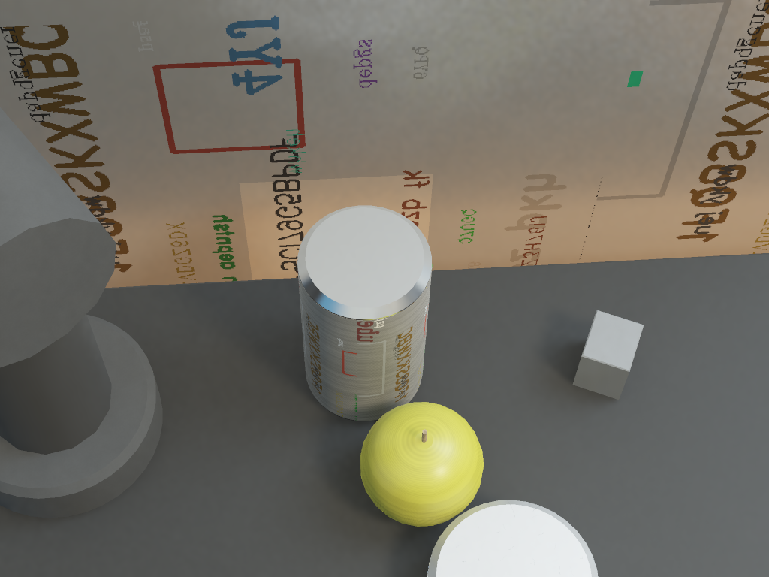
less depth (pixel <108, 373> vs pixel <38, 361>): Pixel <38, 361>
the block at <607, 354> distance to camera: 713mm
the can at <364, 310> distance from lens: 626mm
the can at <364, 310> distance from pixel <441, 498>: 107mm
estimated depth of pixel <706, 291>: 776mm
pixel <142, 397> depth (from camera): 695mm
distance from camera to pixel <570, 28>: 670mm
